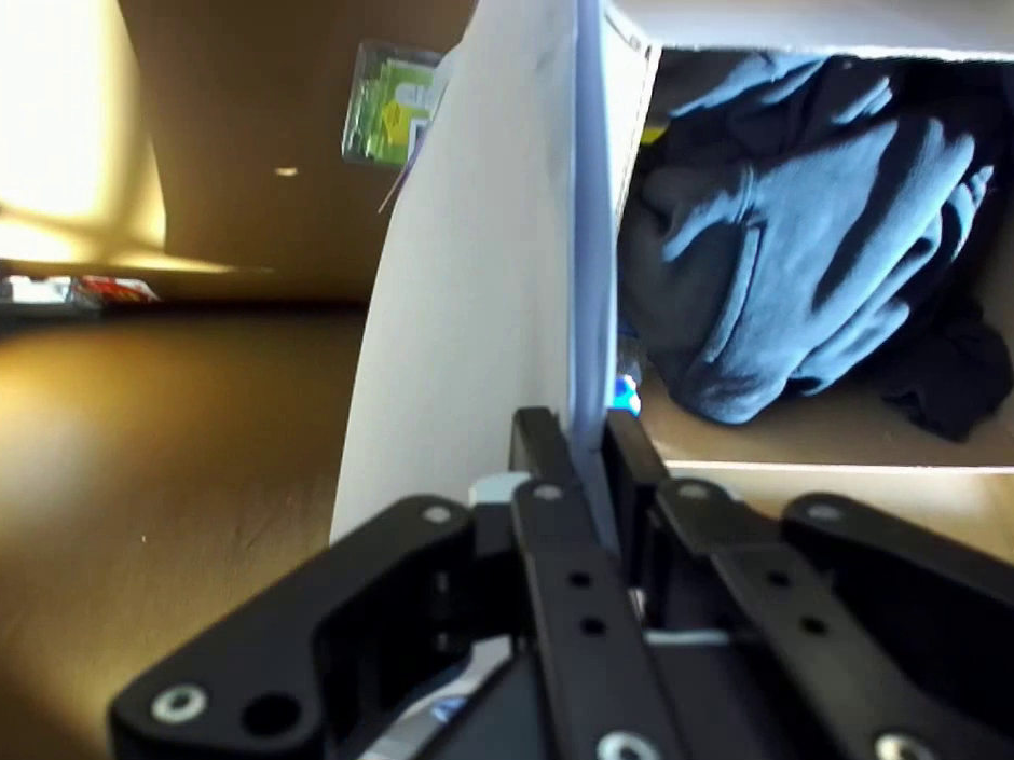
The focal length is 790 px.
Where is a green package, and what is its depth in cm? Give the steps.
Pixel: (396, 109)
Opposite edges: (381, 164), (403, 47)
Span in the image = √((403 - 381)² + (164 - 47)²) = 119 px
Real span ≈ 9.4 cm
Distance from the camera = focal length · real span / span in the image = 790 · 9.4 / 119 = 62.4 cm
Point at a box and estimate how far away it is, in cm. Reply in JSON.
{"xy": [877, 457], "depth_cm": 66.4}
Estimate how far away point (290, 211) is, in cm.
70.4
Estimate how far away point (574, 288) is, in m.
0.17
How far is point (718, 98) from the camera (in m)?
0.54
